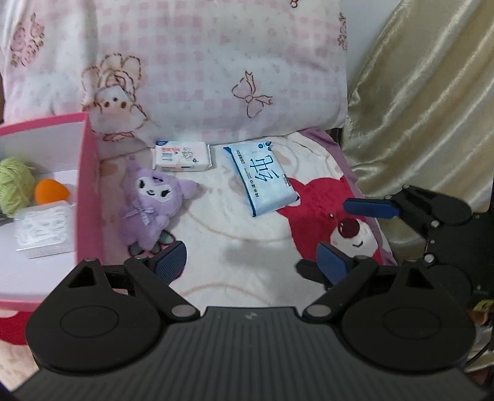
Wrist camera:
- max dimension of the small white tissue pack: 84 millimeters
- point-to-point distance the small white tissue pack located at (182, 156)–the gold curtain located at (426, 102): 701 millimeters
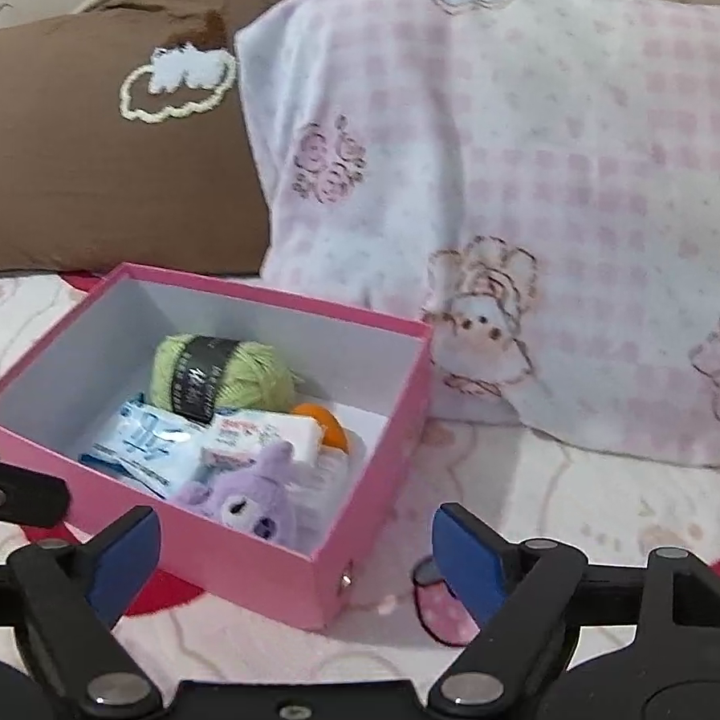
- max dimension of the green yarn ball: 120 millimeters
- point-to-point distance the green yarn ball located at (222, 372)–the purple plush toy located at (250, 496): 117 millimeters
